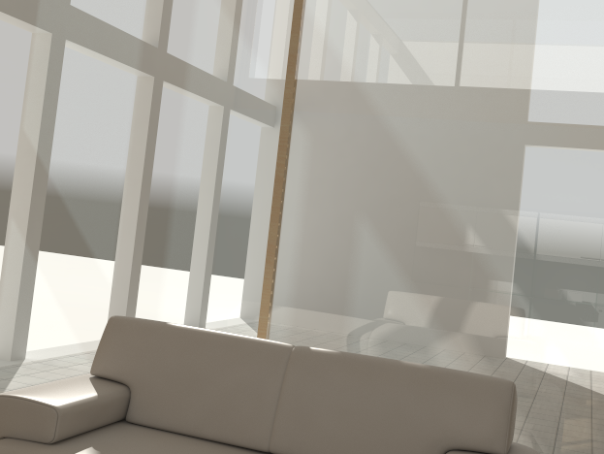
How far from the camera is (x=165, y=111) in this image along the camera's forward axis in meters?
4.72

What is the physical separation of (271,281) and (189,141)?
2.97 ft

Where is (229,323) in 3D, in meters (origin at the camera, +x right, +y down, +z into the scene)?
(-0.38, 0.51, 4.56)

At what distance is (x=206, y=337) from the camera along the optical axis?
12.1 ft

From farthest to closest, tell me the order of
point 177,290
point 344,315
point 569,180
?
point 177,290
point 344,315
point 569,180

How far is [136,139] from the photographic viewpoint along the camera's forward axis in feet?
15.7

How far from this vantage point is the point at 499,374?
13.4 ft

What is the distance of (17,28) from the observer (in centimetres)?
506

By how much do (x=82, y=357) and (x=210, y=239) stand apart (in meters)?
1.02

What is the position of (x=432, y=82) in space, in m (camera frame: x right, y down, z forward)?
(0.64, -0.71, 4.24)

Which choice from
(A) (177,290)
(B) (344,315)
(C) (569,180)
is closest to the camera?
(C) (569,180)

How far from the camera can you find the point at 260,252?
452cm

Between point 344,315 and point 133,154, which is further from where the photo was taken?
point 133,154

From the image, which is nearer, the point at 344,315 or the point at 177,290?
the point at 344,315

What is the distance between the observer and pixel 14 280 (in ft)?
16.4

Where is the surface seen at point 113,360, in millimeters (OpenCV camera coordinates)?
(-816, 577, 3738)

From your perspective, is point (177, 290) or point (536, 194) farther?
point (177, 290)

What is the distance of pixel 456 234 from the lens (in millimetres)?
4181

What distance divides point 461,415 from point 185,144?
2187mm

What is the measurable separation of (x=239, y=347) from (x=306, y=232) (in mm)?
966

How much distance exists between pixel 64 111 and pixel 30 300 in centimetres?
112

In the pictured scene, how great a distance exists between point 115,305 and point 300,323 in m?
1.09

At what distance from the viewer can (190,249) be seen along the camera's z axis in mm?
4643
